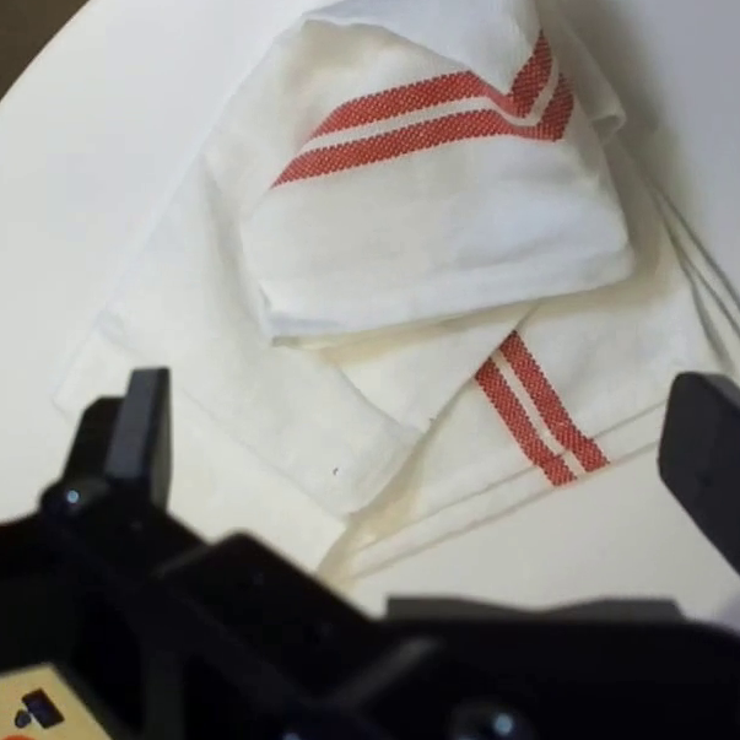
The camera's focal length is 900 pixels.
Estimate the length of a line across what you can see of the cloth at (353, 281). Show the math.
Physical span ≈ 21.0 cm
Edge pixels: (245, 81), (481, 517)
Span in the image = √((481 − 245)² + (517 − 81)²) = 496 px
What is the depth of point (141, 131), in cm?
39.5
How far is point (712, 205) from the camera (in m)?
0.324
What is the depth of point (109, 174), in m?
0.406
